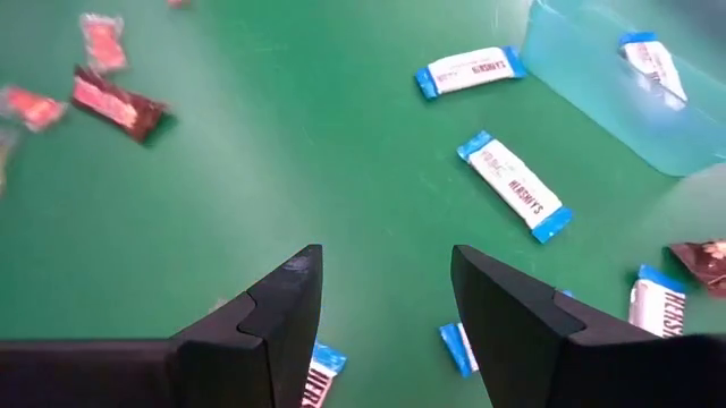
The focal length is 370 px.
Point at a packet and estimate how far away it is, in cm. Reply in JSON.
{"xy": [467, 69], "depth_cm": 32.6}
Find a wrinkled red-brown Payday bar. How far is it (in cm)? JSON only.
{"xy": [134, 112], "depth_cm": 31.4}
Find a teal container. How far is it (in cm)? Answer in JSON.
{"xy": [575, 28], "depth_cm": 26.8}
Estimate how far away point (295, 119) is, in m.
0.326
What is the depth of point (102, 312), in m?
0.268
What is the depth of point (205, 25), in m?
0.376
